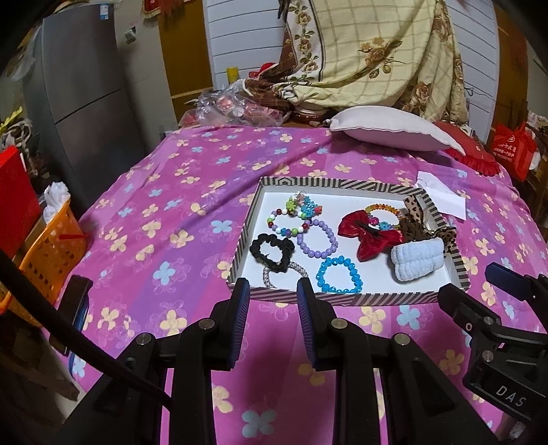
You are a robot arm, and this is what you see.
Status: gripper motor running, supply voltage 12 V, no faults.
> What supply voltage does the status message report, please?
It reports 12 V.
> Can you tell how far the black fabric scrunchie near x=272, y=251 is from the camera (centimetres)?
About 30.7 centimetres
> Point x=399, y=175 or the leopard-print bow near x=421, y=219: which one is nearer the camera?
The leopard-print bow near x=421, y=219
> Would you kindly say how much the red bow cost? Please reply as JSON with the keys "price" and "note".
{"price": null, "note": "The photo doesn't show what the bow cost, so I can't tell."}
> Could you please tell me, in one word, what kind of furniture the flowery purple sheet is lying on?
Bed
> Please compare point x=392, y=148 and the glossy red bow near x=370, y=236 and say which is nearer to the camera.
The glossy red bow near x=370, y=236
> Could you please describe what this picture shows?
A shallow tray of colourful beaded bracelets, hair ties and bows sits on a purple floral sheet, with dark gripper parts in the foreground and pillows and a curtain behind.
